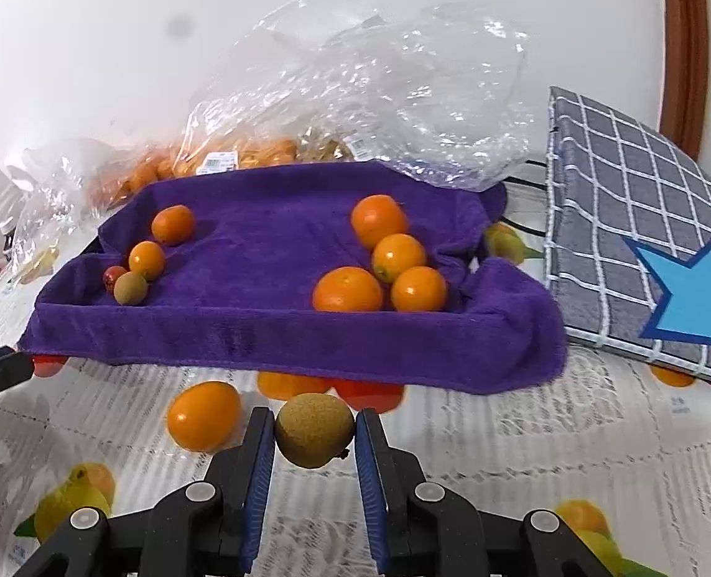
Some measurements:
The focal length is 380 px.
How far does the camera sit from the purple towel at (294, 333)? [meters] 0.194 meters.
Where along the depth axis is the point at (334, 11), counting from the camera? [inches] 15.7 inches.
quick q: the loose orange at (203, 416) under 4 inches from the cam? No.
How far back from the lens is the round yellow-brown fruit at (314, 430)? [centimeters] 10.7 centimeters.
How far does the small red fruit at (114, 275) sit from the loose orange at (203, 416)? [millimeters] 174 millimeters.
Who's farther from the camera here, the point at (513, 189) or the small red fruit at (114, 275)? The point at (513, 189).
